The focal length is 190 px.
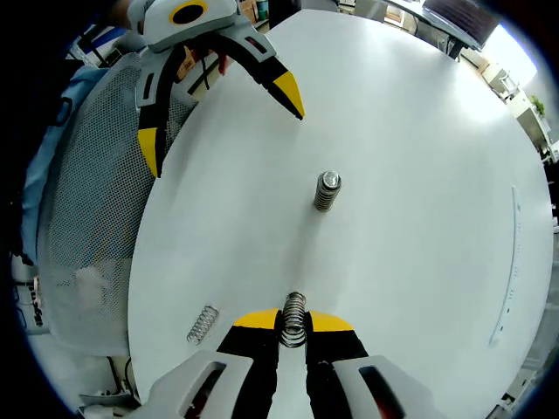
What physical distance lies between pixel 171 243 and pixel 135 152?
0.15 m

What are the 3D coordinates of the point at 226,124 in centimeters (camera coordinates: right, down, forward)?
(-7.1, -11.4, 18.8)

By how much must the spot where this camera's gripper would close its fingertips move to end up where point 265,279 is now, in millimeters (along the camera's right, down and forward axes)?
(-23, -10, 32)

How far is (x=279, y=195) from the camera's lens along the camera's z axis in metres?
0.17

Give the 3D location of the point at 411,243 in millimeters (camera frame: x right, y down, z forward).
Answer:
(121, 22, 151)

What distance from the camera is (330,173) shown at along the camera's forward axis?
0.369ft

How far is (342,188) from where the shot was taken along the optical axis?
0.17m

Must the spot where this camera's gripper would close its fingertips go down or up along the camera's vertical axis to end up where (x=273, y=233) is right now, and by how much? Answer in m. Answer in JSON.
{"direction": "up", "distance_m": 0.051}

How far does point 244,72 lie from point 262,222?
22.8 centimetres

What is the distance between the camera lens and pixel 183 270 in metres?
0.17

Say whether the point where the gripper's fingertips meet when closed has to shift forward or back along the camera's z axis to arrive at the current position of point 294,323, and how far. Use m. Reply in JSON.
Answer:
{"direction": "back", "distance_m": 0.032}

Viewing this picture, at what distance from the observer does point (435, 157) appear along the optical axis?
0.532 feet

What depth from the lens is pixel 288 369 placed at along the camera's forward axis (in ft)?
0.46

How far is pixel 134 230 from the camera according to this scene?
206 mm

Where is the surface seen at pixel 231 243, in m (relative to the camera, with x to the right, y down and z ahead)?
(-0.051, 0.021, 0.165)

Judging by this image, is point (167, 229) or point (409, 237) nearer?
point (409, 237)

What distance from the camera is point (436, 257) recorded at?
14.6 cm

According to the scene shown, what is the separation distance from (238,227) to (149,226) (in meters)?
0.12

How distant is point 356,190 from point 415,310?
13.8cm

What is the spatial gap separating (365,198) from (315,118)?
10.3 cm

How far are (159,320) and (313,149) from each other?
0.26 m

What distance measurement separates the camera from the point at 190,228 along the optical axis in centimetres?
17.1

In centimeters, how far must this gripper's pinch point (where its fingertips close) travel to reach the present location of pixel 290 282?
3.2

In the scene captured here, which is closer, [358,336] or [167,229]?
[358,336]

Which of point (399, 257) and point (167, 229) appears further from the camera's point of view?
point (167, 229)
